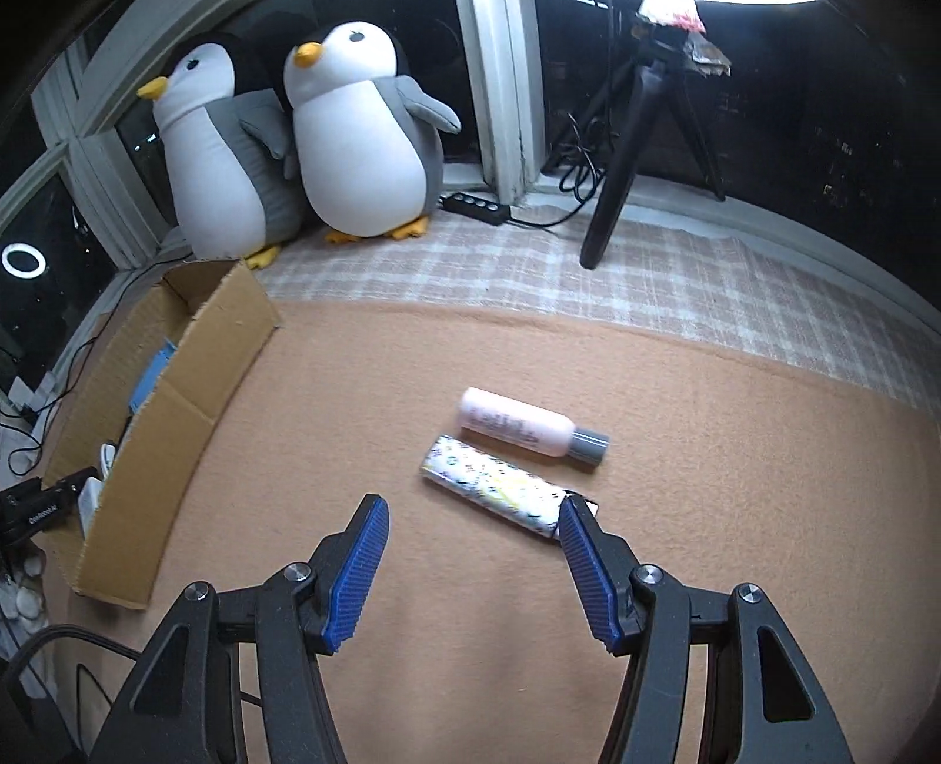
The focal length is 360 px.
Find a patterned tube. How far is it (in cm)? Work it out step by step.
Location: (497, 485)
Endpoints: (485, 509), (507, 463)
Size in the image = sqrt((507 - 485)^2 + (509 - 463)^2) = 51 px
Physical size: about 2.3 cm
Distance from the camera = focal length * physical size / size in the image = 360 * 2.3 / 51 = 16.2 cm
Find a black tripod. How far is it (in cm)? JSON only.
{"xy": [624, 147], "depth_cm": 17.7}
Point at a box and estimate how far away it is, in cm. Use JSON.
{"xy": [177, 412], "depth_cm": 17.0}
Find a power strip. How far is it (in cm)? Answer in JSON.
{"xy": [477, 206], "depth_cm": 29.1}
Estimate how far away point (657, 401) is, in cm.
17.9
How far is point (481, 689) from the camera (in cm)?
12.1
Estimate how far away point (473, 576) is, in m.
0.148
